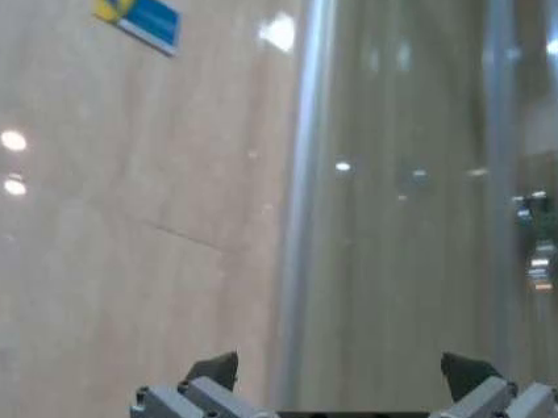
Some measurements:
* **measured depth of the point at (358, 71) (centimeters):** 83.4
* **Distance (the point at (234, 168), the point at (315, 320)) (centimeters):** 23.1
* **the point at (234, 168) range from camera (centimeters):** 72.7
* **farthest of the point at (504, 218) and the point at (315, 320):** point at (315, 320)
